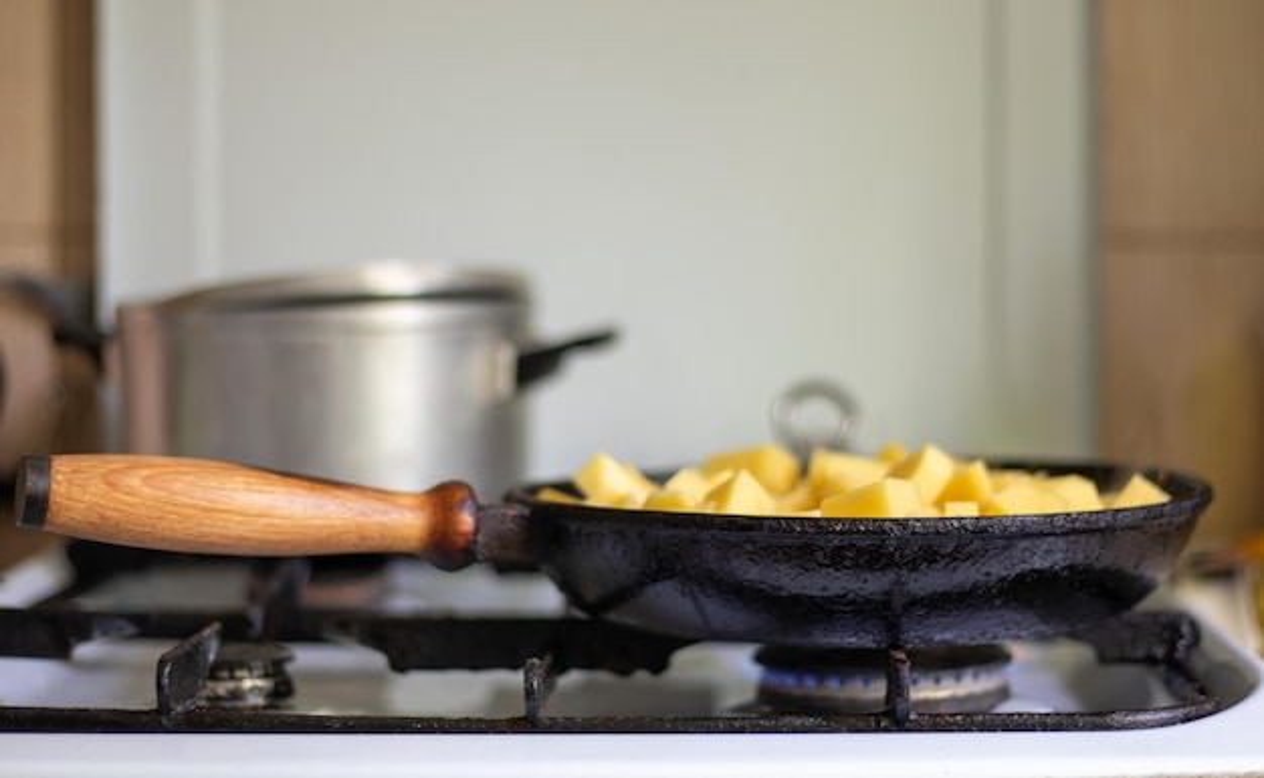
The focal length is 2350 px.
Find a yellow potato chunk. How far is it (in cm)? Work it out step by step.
Pixel: (875, 502)
Edge pixels: (820, 508), (919, 496)
Apparent size = √((919 − 820)² + (508 − 496)²) = 100 px
Physical size ≈ 3.6 cm
Distance from the camera = focal length × physical size ÷ apparent size = 2350 × 3.6 ÷ 100 = 84.6 cm
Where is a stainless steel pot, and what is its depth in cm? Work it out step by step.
Pixel: (340, 376)
Edge pixels: (122, 376), (610, 336)
Apparent size = √((610 − 122)² + (376 − 336)²) = 490 px
Physical size ≈ 24.2 cm
Distance from the camera = focal length × physical size ÷ apparent size = 2350 × 24.2 ÷ 490 = 116.1 cm
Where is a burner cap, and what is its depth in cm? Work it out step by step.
Pixel: (869, 679)
Edge pixels: (760, 679), (1004, 679)
Apparent size = 1004 − 760 = 244 px
Physical size ≈ 9.6 cm
Distance from the camera = focal length × physical size ÷ apparent size = 2350 × 9.6 ÷ 244 = 92.5 cm
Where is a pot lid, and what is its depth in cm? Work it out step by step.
Pixel: (356, 289)
Edge pixels: (154, 306), (521, 277)
Apparent size = √((521 − 154)² + (306 − 277)²) = 368 px
Physical size ≈ 18.1 cm
Distance from the camera = focal length × physical size ÷ apparent size = 2350 × 18.1 ÷ 368 = 115.6 cm
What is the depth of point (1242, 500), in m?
1.372
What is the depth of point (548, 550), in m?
0.891
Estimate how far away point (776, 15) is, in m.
1.380
